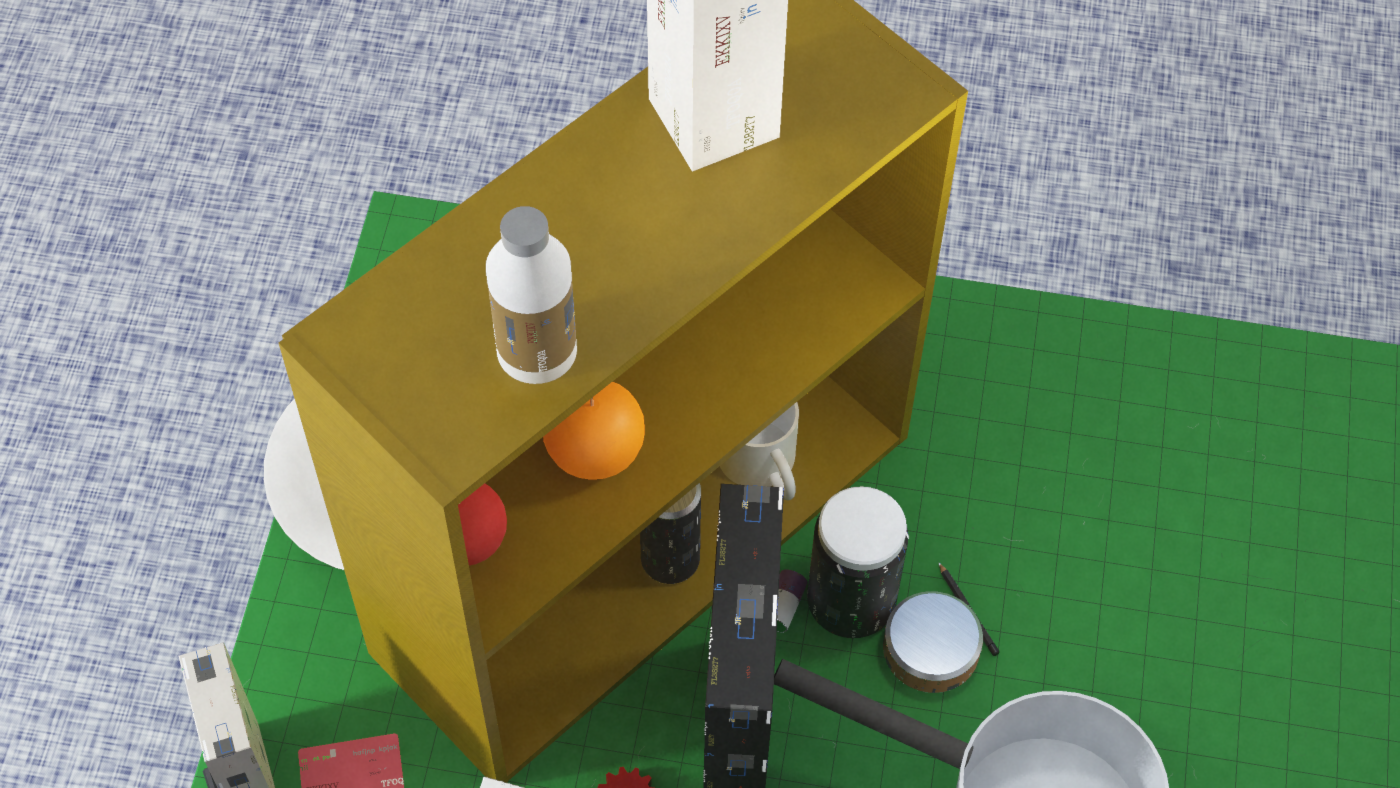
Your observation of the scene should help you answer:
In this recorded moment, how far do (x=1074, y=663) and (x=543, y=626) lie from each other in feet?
1.537

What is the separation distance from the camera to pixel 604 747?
1945 millimetres

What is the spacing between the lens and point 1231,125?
305.9 centimetres

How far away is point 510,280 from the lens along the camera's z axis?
1.433 meters

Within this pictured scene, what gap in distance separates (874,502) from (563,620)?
0.303 m

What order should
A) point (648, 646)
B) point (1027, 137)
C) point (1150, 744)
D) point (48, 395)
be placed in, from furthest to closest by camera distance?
point (1027, 137) → point (48, 395) → point (648, 646) → point (1150, 744)

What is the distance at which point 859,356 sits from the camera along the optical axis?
2.046m

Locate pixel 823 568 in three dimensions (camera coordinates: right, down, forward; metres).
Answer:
(0.104, 0.147, 1.908)

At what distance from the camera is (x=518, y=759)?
192.7 centimetres

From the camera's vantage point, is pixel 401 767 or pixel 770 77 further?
pixel 401 767

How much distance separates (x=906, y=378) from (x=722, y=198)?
446 millimetres

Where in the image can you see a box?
(225, 720)

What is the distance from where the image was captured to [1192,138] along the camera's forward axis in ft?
9.997

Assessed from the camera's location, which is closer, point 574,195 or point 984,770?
point 574,195

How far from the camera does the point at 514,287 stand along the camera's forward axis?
4.708 ft

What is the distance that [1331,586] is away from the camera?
202.9cm

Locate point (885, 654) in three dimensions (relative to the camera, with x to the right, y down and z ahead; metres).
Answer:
(0.162, 0.228, 1.978)

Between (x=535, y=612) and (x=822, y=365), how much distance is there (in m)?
0.315
